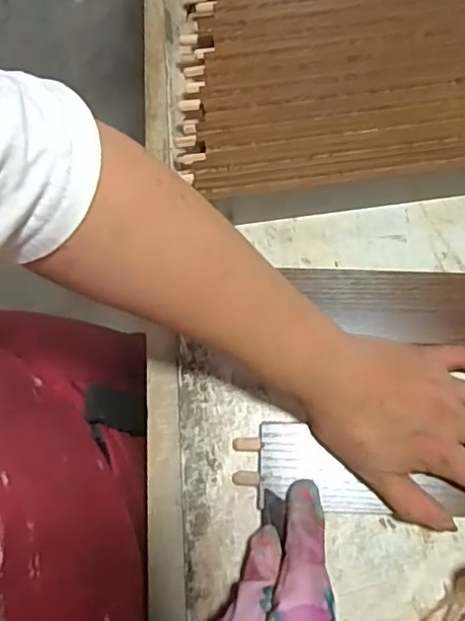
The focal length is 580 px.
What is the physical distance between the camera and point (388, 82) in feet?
1.289

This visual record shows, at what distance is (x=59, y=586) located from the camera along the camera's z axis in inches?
9.70

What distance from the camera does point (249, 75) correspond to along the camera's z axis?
1.323 ft

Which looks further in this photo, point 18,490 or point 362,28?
point 362,28

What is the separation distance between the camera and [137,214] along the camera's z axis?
246 millimetres

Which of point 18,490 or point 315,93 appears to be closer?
point 18,490

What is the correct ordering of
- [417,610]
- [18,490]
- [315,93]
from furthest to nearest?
[315,93] > [417,610] > [18,490]

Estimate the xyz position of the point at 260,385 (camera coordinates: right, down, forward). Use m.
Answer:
(0.020, 0.048, 0.397)

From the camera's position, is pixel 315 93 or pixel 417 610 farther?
pixel 315 93

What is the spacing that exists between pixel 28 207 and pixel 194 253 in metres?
0.077

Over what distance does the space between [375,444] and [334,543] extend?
0.073 meters

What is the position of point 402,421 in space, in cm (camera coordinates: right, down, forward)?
(10.0, 6.3, 34.1)

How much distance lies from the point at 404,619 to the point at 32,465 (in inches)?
9.47

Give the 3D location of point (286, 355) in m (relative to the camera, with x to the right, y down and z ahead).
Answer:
(0.030, 0.022, 0.313)

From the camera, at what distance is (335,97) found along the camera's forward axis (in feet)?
1.289

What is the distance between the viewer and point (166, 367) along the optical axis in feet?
1.339

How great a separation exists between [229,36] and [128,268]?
251 millimetres

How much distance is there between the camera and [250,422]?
390 mm

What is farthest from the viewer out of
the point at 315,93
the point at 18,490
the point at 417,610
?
the point at 315,93

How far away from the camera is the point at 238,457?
38.7 centimetres

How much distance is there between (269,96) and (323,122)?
44 mm

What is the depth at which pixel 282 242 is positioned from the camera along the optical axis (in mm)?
421

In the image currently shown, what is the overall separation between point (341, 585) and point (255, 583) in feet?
0.220
